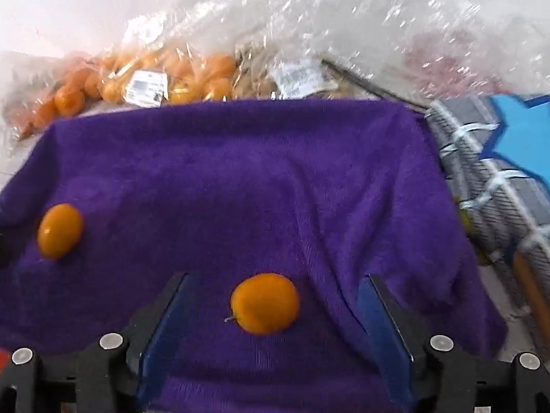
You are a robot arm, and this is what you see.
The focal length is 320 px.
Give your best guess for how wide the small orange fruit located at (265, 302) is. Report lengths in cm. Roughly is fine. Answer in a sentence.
The estimated width of the small orange fruit located at (265, 302) is 4 cm.

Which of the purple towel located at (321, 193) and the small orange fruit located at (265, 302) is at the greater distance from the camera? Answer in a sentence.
Seen from the camera, of the purple towel located at (321, 193) and the small orange fruit located at (265, 302) the further one is the purple towel.

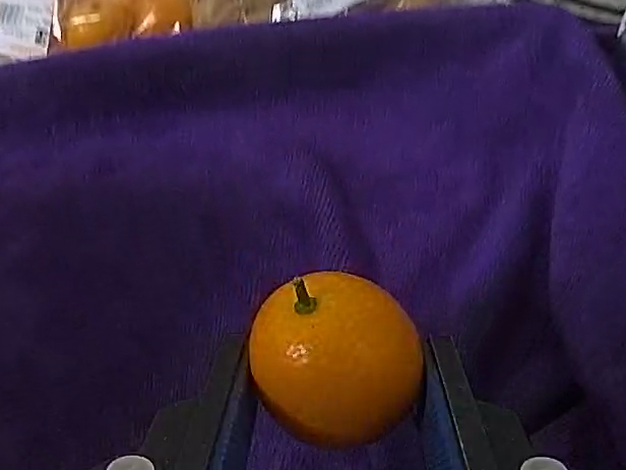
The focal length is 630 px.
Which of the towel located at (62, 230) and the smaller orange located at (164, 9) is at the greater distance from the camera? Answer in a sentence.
Seen from the camera, of the towel located at (62, 230) and the smaller orange located at (164, 9) the further one is the smaller orange.

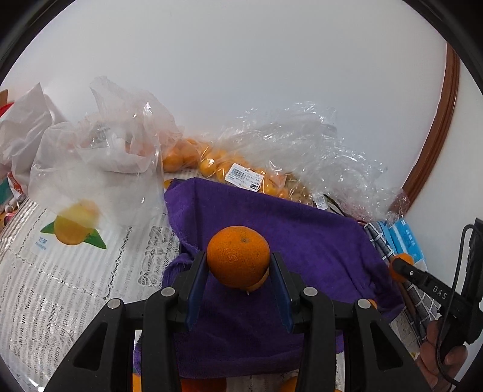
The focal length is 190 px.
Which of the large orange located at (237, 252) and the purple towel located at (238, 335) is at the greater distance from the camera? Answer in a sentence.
Seen from the camera, of the large orange located at (237, 252) and the purple towel located at (238, 335) the further one is the purple towel.

